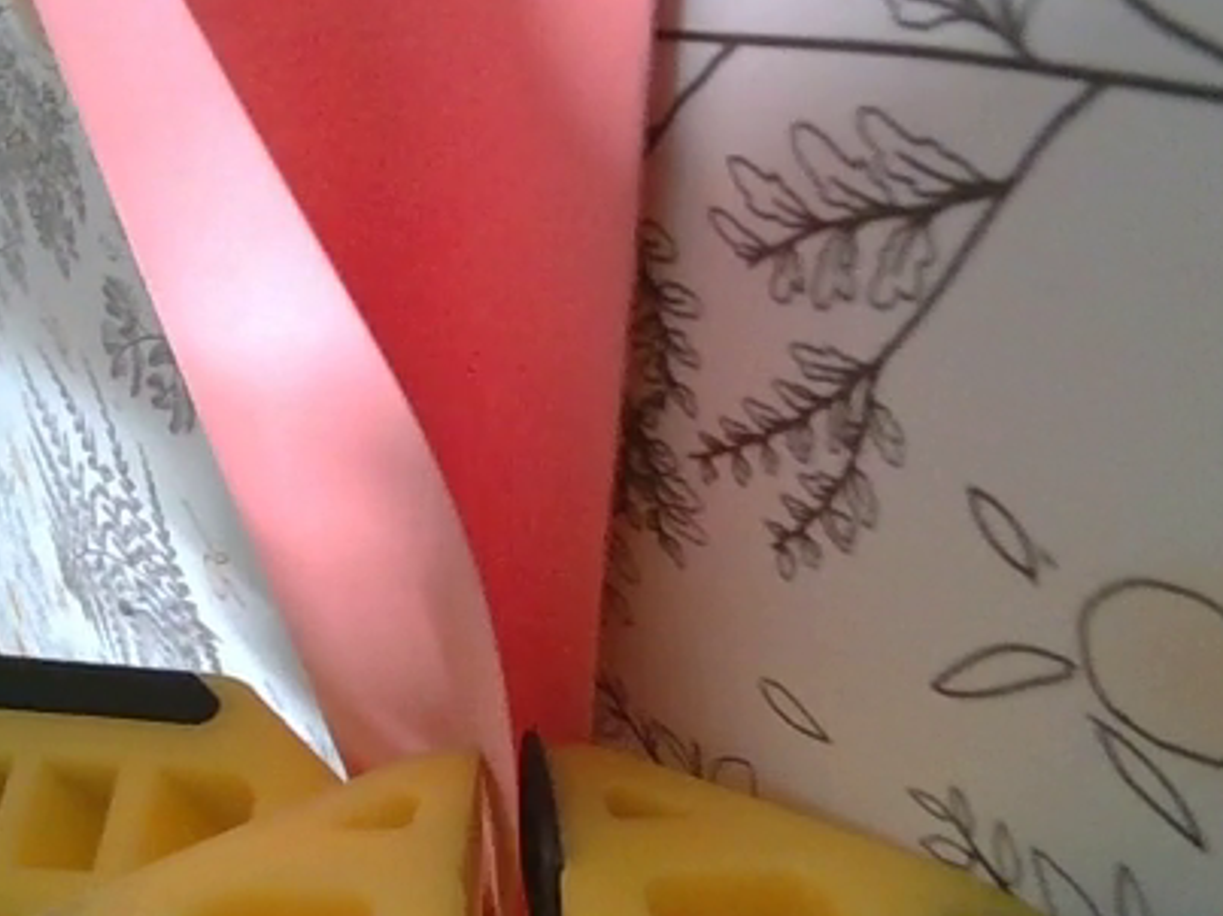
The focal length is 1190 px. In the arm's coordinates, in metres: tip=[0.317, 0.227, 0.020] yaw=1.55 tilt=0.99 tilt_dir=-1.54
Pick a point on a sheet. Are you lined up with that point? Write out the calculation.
Sheet: at (429, 77)
Going straight down, the gripper lands at: (610, 747)
Offset right in the image ≈ -0.006 m
Offset up in the image ≈ 0.057 m
Image right, in the arm's axes = (cos(yaw), sin(yaw)) = (cos(1.55), sin(1.55)) = (0.021, 1.000)
Image up, in the arm's axes = (-sin(yaw), cos(yaw)) = (-1.000, 0.021)
Move = offset right × image right + offset up × image up = -0.006 × (0.021, 1.000) + 0.057 × (-1.000, 0.021) = (-0.057, -0.005) m
Goal = tip + move = (0.317, 0.227) + (-0.057, -0.005) = (0.260, 0.222) m
Length of the move = √((-0.057)² + (-0.005)²) = 0.057 m
Lined up (within 0.02 m)? 0.057 ≥ 0.02, so no
